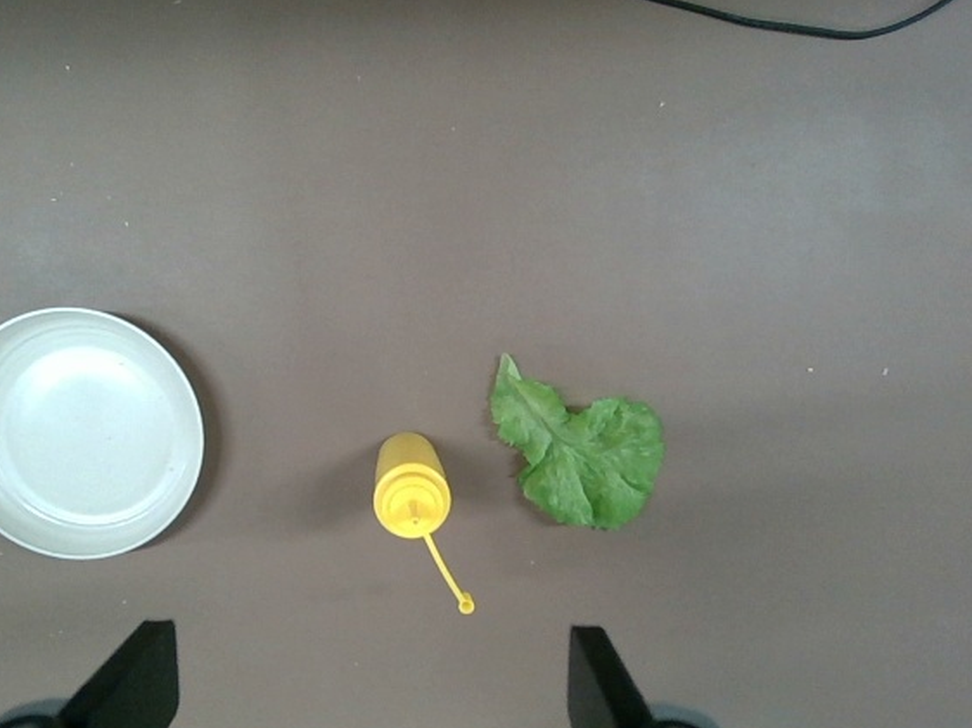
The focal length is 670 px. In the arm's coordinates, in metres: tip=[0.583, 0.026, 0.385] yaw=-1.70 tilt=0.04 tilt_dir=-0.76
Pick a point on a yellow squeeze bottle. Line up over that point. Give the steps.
Yellow squeeze bottle: at (412, 498)
Spot straight below the gripper: (393, 431)
Gap right in the image ≈ 0.013 m
Gap up in the image ≈ -0.021 m
Image right, in the arm's axes = (cos(yaw), sin(yaw)) = (cos(-1.70), sin(-1.70)) = (-0.129, -0.992)
Image up, in the arm's axes = (-sin(yaw), cos(yaw)) = (0.992, -0.129)
Move = gap right * image right + gap up * image up = 0.013 * (-0.129, -0.992) + (-0.021) * (0.992, -0.129) = (-0.023, -0.010) m
New position = tip + move = (0.583, 0.026) + (-0.023, -0.010) = (0.560, 0.016) m
Distance to move = sqrt((-0.023)^2 + (-0.010)^2) = 0.025 m
Lined up before the move (within 0.02 m)? 0.025 >= 0.02, so no
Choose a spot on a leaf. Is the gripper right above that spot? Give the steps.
Leaf: at (594, 459)
Spot straight below the gripper: (393, 431)
Gap right in the image ≈ 0.163 m
Gap up in the image ≈ -0.024 m
Image right, in the arm's axes = (cos(yaw), sin(yaw)) = (cos(-1.70), sin(-1.70)) = (-0.129, -0.992)
Image up, in the arm's axes = (-sin(yaw), cos(yaw)) = (0.992, -0.129)
Move = gap right * image right + gap up * image up = 0.163 * (-0.129, -0.992) + (-0.024) * (0.992, -0.129) = (-0.045, -0.159) m
New position = tip + move = (0.583, 0.026) + (-0.045, -0.159) = (0.538, -0.133) m
Distance to move = sqrt((-0.045)^2 + (-0.159)^2) = 0.165 m
Lined up (within 0.02 m)? 0.165 >= 0.02, so no
